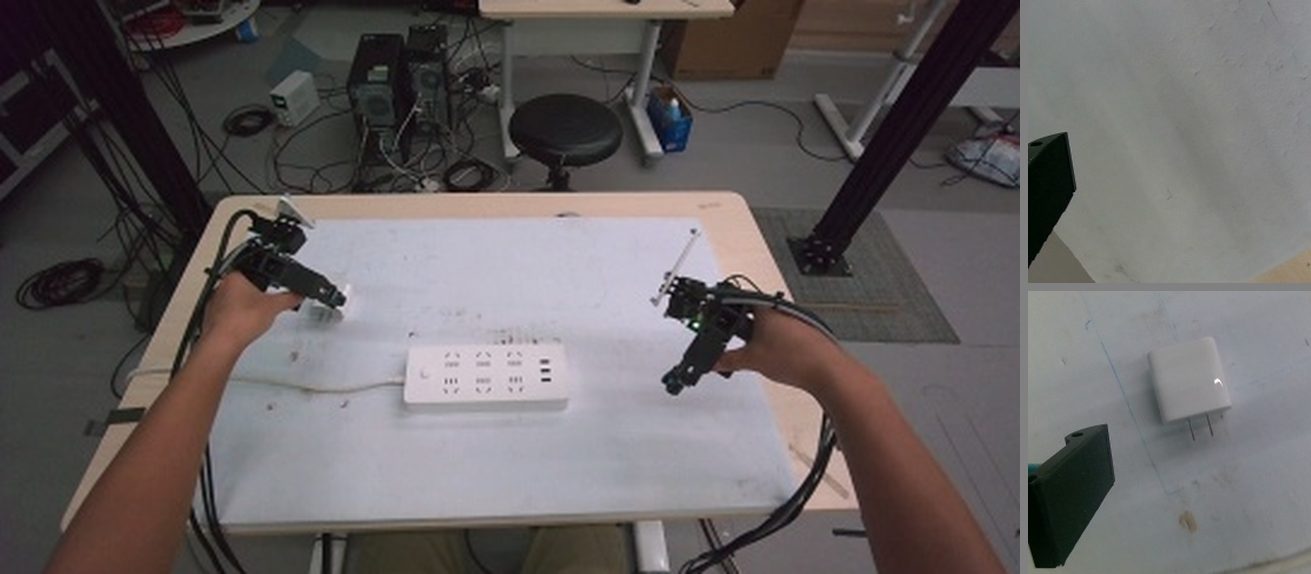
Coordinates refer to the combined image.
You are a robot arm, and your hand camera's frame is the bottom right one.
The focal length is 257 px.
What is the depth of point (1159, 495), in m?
0.186
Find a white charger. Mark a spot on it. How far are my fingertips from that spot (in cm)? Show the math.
Where the fingertips would meet: pixel (1226, 449), depth: about 11.4 cm
White charger: pixel (1189, 380), depth: about 16.4 cm
Forward = object depth - fingertip depth = 16.4 - 11.4 = 5.0 cm
Right of the fingertips: about -2.0 cm
Down from the fingertips: about -4.1 cm
Total distance = sqrt(forward^2 + right^2 + down^2) = sqrt(5.0^2 + (-2.0)^2 + (-4.1)^2) = 6.8 cm
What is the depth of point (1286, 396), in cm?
19.2
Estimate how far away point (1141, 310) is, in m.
0.195
